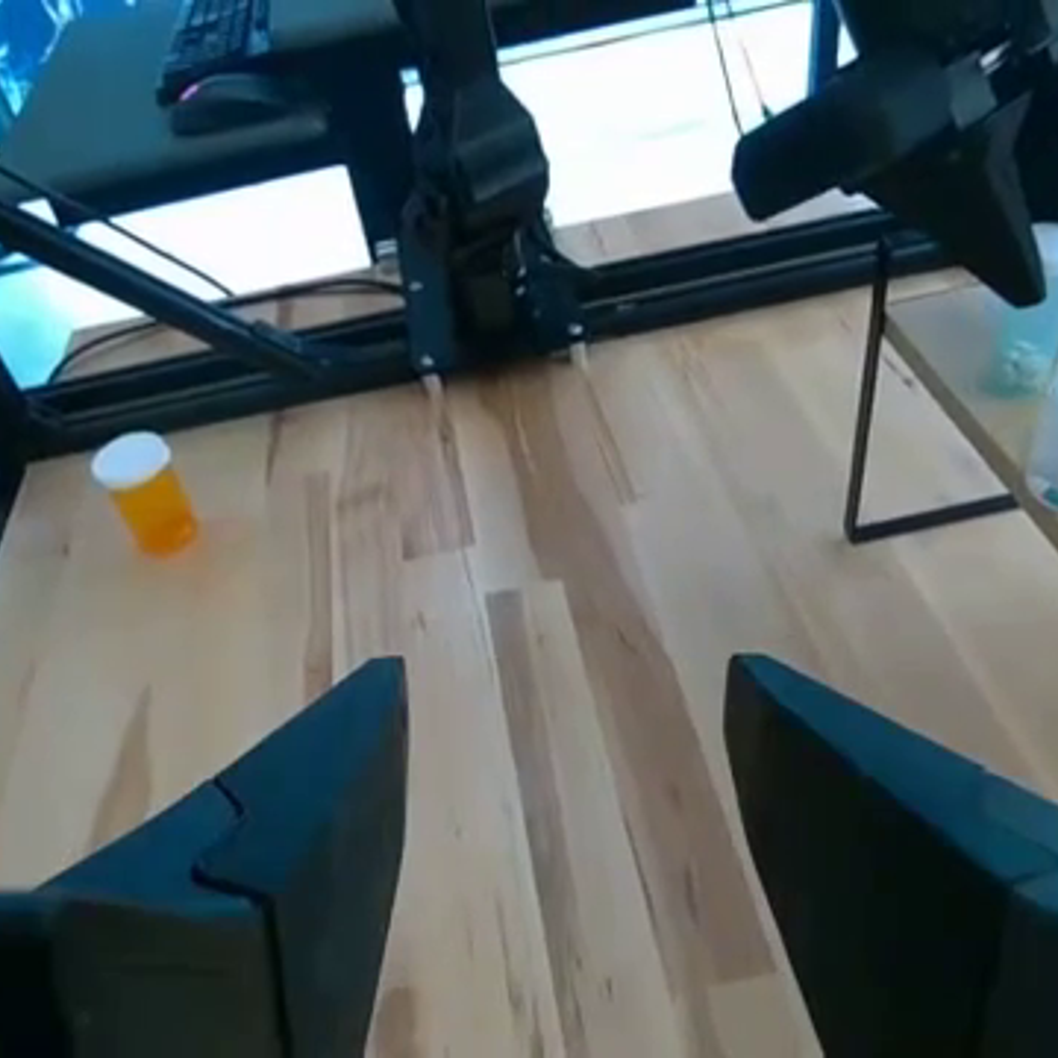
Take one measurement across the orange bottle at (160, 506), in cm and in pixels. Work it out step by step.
Actual size ≈ 7.6 cm
Edge pixels: (116, 439), (185, 545)
Size in pixels = sqrt((185 - 116)^2 + (545 - 439)^2) = 126 px
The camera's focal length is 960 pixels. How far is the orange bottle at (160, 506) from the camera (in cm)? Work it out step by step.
Depth = focal length * actual size / size in pixels = 960 * 7.6 / 126 = 57.9 cm
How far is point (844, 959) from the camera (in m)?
0.079
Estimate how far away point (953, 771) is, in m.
0.075
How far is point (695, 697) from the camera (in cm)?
46.2
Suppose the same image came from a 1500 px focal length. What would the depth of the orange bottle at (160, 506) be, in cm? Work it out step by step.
Depth = focal length * actual size / size in pixels = 1500 * 7.6 / 126 = 90.5 cm
